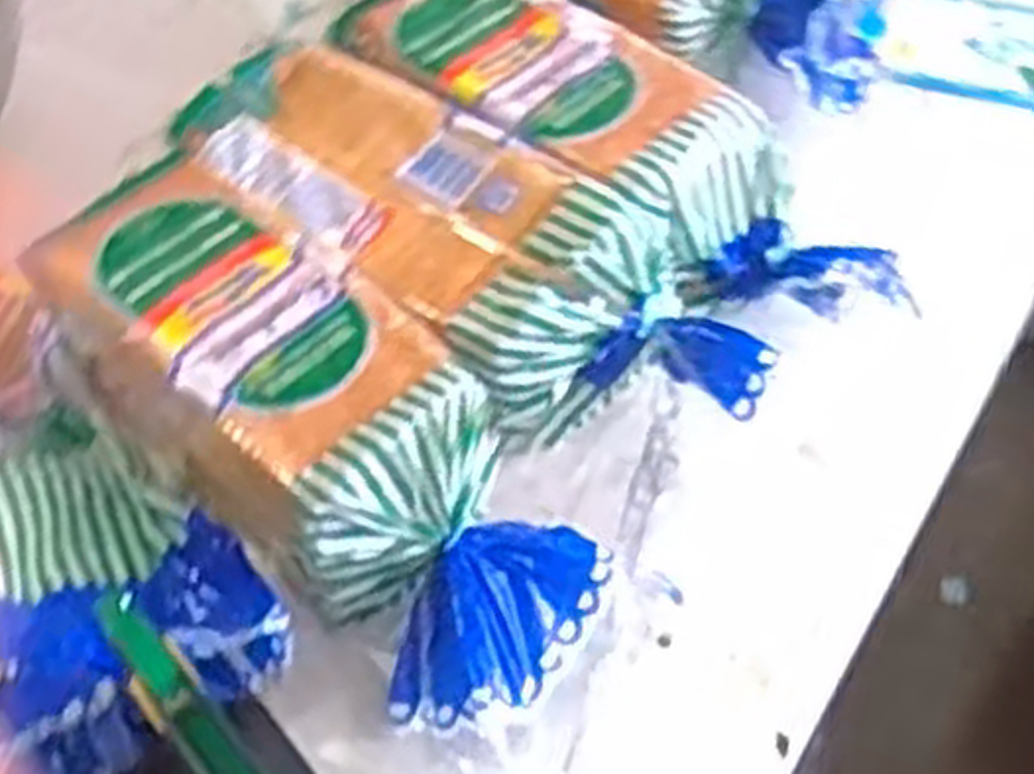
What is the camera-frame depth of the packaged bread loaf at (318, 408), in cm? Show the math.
Edge pixels: (101, 199), (553, 681)
True size across the view ~ 33.4 cm
Size in pixels = sqrt((553 - 101)**2 + (681 - 199)**2) = 661 px
Focal length ~ 1420 px
Depth = focal length * true size / size in pixels = 1420 * 33.4 / 661 = 71.8 cm
